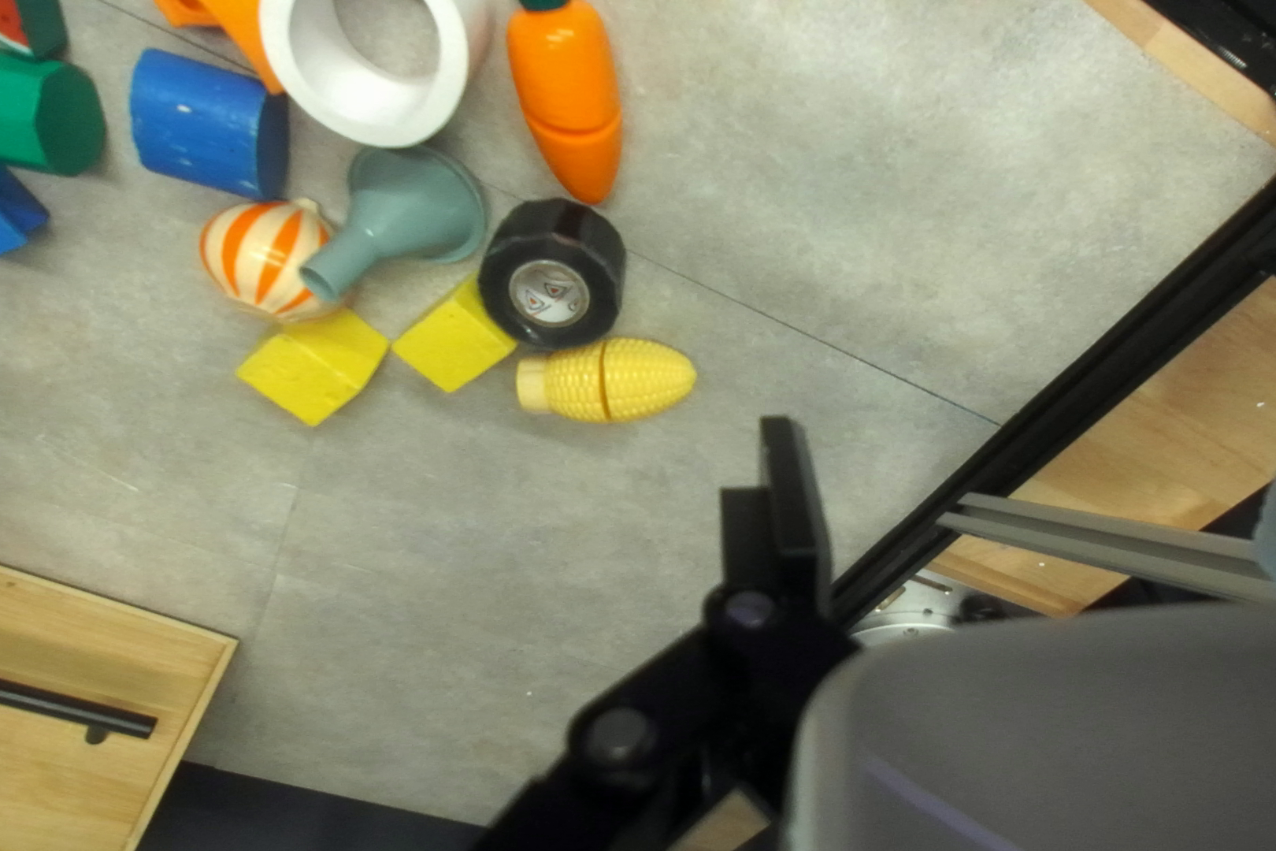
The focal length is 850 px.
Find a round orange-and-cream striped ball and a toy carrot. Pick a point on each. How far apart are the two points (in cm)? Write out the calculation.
Round orange-and-cream striped ball: at (261, 237), depth ≈ 30.9 cm
Toy carrot: at (571, 140), depth ≈ 29.0 cm
Offset across the image ≈ 12.0 cm
Depth offset = 30.9 − 29.0 = 1.9 cm
Straight-line distance = √(offset across the image² + depth offset²) = √(12.0² + 1.9²) = 12.1 cm
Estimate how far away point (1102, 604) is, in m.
0.499
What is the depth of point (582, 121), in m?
0.286
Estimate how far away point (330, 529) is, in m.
0.485
